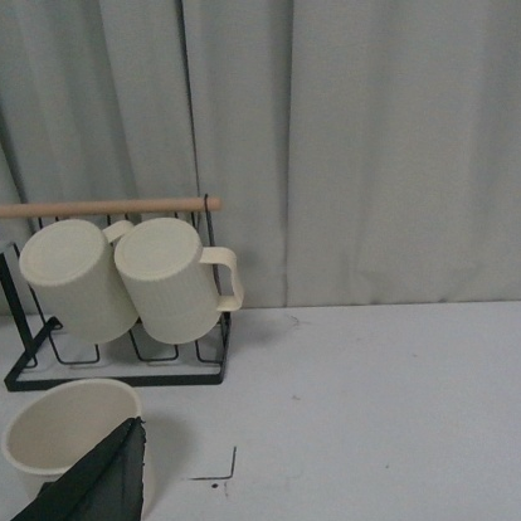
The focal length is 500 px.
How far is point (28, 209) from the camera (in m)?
0.478
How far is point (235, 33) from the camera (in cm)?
45.2
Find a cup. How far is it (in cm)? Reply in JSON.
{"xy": [162, 258], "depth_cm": 42.5}
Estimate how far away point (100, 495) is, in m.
0.080
